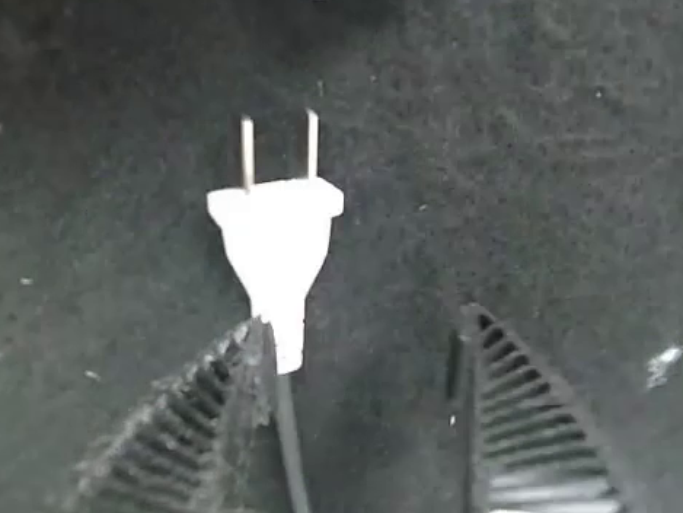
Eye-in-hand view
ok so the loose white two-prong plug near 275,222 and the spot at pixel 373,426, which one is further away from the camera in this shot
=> spot at pixel 373,426
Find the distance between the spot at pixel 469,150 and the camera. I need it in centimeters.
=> 14.1
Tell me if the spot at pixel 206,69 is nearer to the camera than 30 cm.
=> Yes
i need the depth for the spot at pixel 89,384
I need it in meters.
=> 0.129
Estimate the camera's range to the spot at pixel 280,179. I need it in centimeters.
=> 13.0
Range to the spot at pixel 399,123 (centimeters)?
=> 13.4
